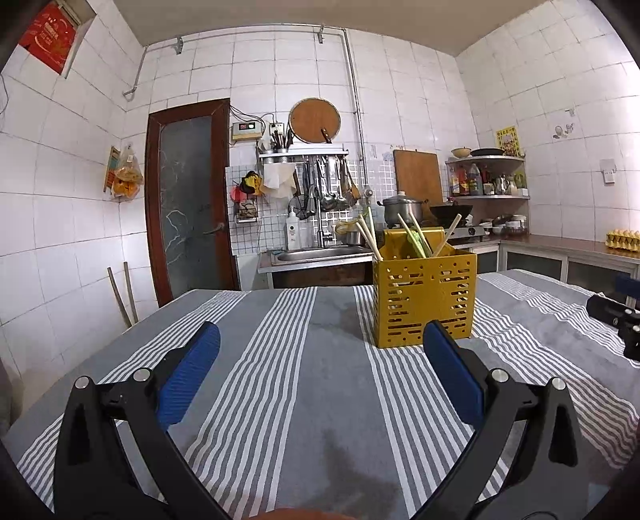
**Question:** What's the camera's distance to the white tiled walls at (x=420, y=92)? Tell me briefly.
**Answer:** Around 1.73 meters.

**Question:** Find the distance between the striped tabletop at (x=280, y=360) and the camera. Answer in a sentence.
**Answer:** The striped tabletop at (x=280, y=360) sits about 0.31 meters away.

**Question:** Ranking point (x=256, y=119) and point (x=339, y=440) by distance from the camera, which comes out farther? Answer in a sentence.
**Answer:** It would be point (x=256, y=119).

**Question:** Camera distance of point (x=183, y=247)? Tell me briefly.
**Answer:** 1.52 meters.

